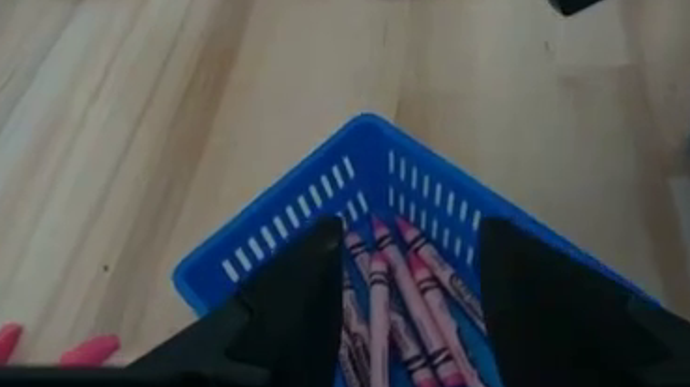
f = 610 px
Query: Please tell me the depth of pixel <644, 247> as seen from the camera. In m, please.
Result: Estimated at 0.278 metres.
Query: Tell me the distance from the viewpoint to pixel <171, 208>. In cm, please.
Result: Maybe 33.5 centimetres.
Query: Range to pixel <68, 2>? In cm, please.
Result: Approximately 46.5 centimetres.
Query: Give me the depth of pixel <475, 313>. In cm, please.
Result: Maybe 26.5 centimetres.
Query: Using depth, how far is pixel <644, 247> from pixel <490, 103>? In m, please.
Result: Straight line: 0.113 metres.
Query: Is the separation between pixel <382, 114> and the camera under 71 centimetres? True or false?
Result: True.
